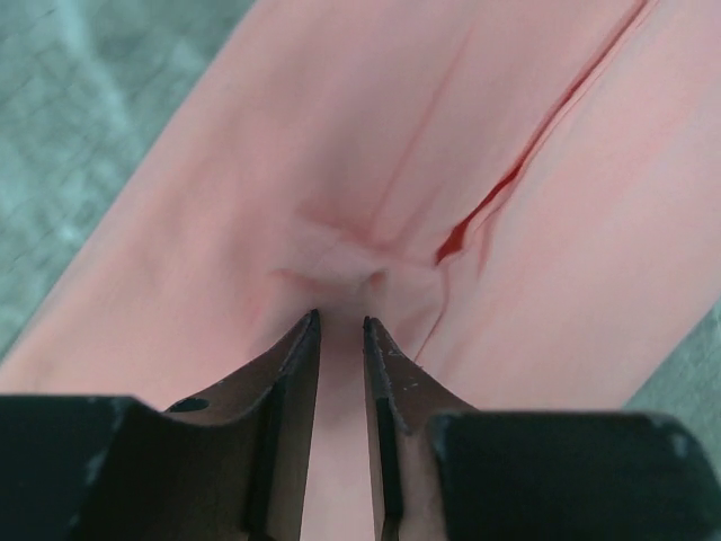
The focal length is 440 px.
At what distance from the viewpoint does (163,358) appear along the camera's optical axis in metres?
0.164

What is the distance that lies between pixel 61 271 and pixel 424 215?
0.425 ft

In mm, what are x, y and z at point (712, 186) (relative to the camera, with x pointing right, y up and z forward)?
(146, 36, 180)

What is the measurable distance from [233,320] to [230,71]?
8.6 cm

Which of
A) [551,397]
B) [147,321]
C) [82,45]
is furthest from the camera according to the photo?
[551,397]

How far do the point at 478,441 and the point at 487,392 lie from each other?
168mm

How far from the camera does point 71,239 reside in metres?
0.149

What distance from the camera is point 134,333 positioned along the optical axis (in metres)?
0.160

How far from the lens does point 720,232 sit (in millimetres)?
186

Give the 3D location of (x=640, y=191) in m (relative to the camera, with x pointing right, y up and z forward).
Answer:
(0.113, 0.033, 0.175)

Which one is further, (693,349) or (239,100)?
(693,349)

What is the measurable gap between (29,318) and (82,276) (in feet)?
0.080

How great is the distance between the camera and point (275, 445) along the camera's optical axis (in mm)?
70

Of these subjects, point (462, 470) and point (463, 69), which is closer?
point (462, 470)

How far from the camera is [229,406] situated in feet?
0.240

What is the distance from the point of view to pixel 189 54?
140 millimetres

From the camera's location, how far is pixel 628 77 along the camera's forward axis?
0.163 m

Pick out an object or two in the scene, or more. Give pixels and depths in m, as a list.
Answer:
- pink cloth [541,225]: 0.173 m
